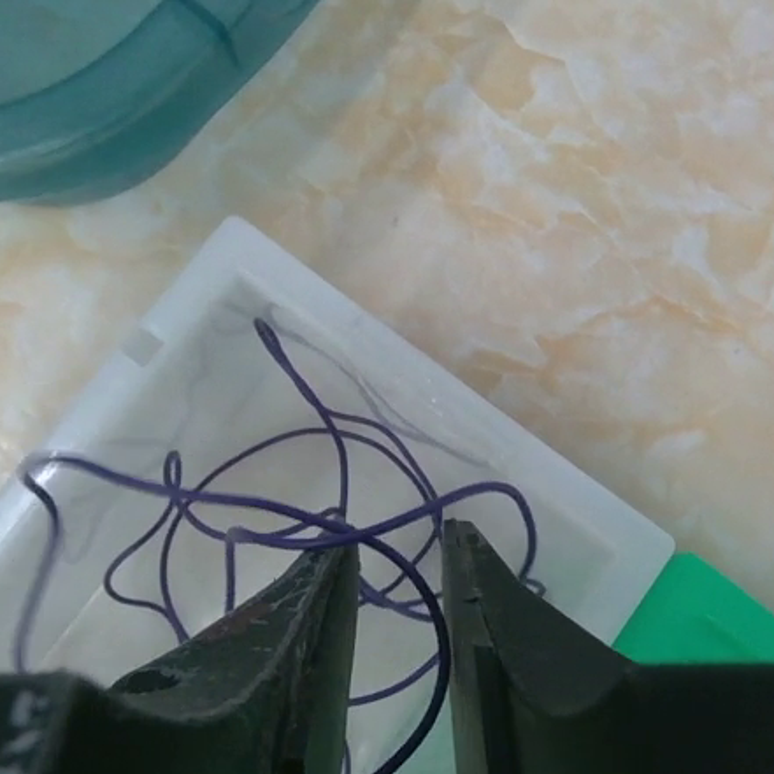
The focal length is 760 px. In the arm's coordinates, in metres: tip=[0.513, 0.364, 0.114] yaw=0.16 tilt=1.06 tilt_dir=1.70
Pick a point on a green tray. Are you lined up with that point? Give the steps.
Green tray: pixel (697, 623)
Where the gripper would land if lowered vertically: (388, 545)
Gap right in the image ≈ 0.063 m
Gap up in the image ≈ -0.018 m
Image right, in the arm's axes = (cos(yaw), sin(yaw)) = (cos(0.16), sin(0.16)) = (0.987, 0.159)
Image up, in the arm's axes = (-sin(yaw), cos(yaw)) = (-0.159, 0.987)
Move = gap right × image right + gap up × image up = 0.063 × (0.987, 0.159) + (-0.018) × (-0.159, 0.987) = (0.065, -0.008) m
New position = tip + move = (0.513, 0.364) + (0.065, -0.008) = (0.578, 0.356) m
Distance to move = √(0.065² + (-0.008)²) = 0.065 m
Lined up (within 0.02 m)? 0.065 ≥ 0.02, so no
